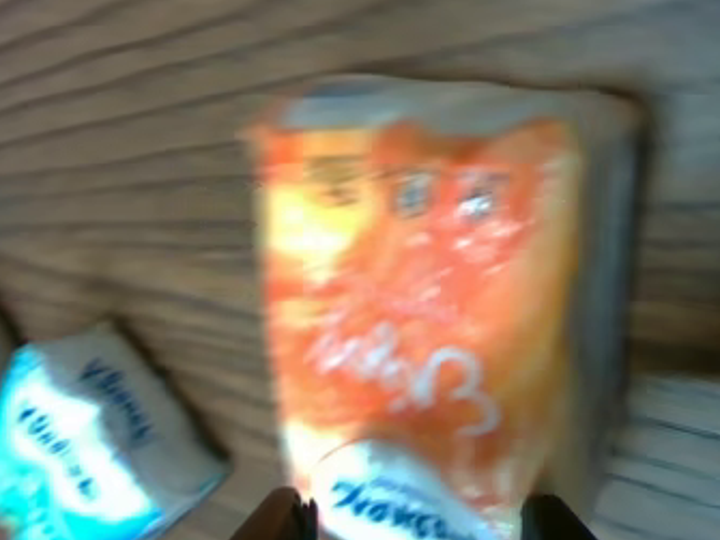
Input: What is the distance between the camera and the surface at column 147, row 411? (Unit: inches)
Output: 6.8 inches
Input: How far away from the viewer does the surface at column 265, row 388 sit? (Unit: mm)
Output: 162 millimetres
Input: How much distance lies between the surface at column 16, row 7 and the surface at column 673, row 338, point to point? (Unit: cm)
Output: 15.9 centimetres
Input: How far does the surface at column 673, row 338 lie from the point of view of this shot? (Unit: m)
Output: 0.100 metres
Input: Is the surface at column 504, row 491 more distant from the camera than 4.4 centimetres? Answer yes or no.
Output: yes
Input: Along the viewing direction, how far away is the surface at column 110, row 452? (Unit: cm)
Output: 16.5 centimetres
